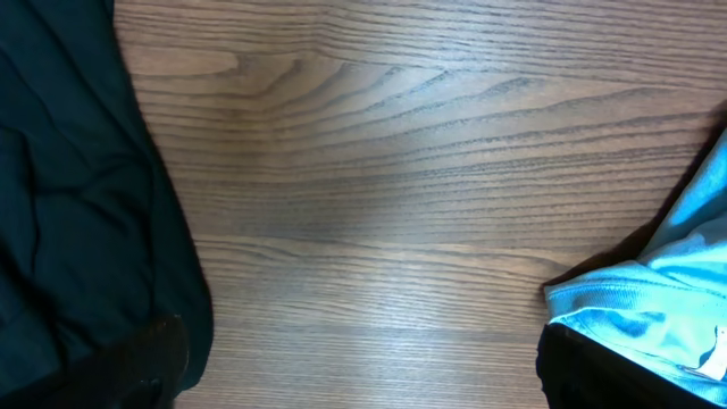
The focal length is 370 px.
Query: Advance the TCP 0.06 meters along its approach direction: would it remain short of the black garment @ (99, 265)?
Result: Yes
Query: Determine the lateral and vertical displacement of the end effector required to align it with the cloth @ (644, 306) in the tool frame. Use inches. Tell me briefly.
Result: Go 8 inches to the right and 4 inches down.
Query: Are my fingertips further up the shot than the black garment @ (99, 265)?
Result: No.
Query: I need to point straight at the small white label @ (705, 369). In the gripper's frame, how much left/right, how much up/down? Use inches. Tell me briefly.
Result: Move 10 inches to the right and 6 inches down.
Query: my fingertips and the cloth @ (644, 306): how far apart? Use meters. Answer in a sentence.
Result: Distance from the claw tips to the cloth @ (644, 306) is estimated at 0.26 meters.
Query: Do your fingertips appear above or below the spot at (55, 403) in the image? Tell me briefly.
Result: In the image, the fingertips are above the spot at (55, 403).
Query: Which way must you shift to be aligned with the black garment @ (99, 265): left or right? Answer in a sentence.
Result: The lateral correction needed for the black garment @ (99, 265) is to the left.
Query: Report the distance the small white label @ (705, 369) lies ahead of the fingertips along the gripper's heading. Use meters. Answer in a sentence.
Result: Only counting the approach direction, the small white label @ (705, 369) is forward of the fingertip plane by 0.12 meters.
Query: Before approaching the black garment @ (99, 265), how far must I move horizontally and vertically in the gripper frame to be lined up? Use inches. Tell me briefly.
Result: Shift 7 inches to the left and 3 inches down.
